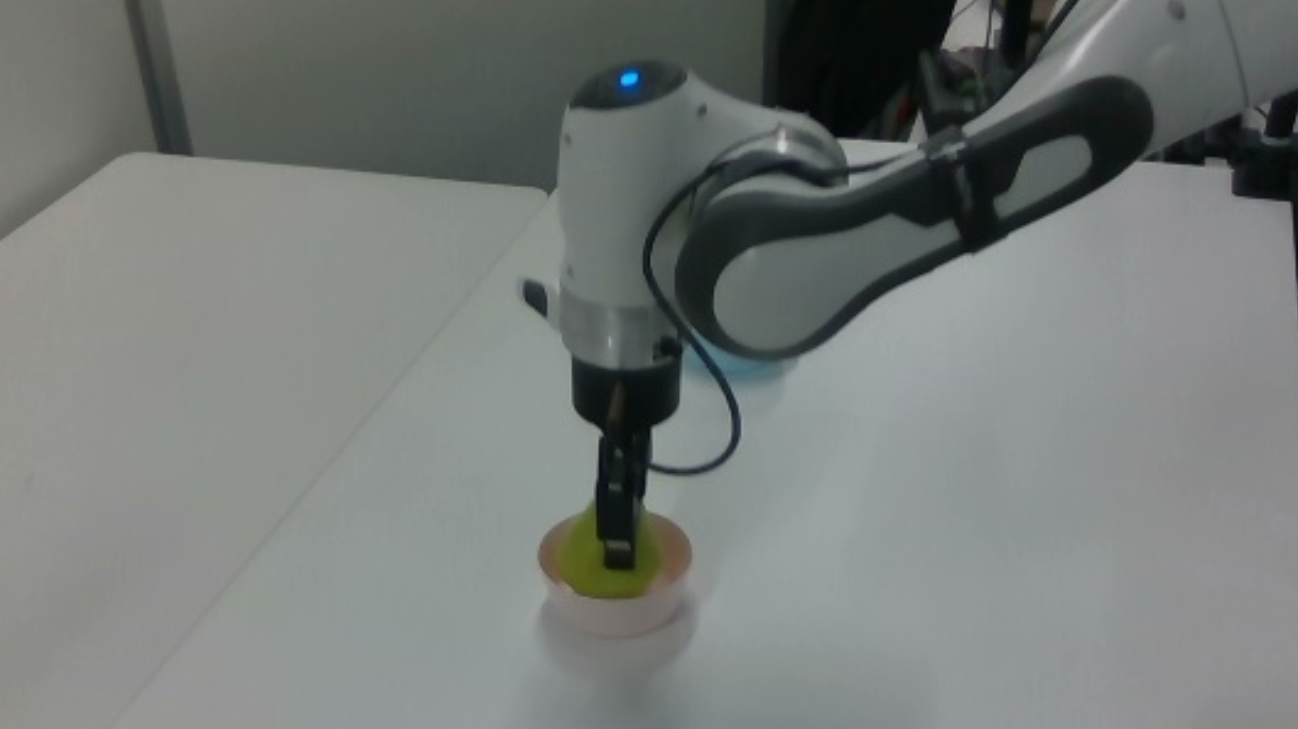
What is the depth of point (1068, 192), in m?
0.790
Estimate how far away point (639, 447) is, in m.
1.028
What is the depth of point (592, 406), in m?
0.990
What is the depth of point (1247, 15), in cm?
75.9
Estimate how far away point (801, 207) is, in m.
0.806
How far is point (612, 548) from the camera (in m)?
1.057
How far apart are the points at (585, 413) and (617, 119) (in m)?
0.213
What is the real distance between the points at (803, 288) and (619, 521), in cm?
25.2
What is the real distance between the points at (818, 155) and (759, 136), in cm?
3.7
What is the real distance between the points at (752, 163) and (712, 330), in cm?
10.0
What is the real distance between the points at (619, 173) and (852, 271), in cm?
15.3
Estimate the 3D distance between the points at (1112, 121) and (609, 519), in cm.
39.8
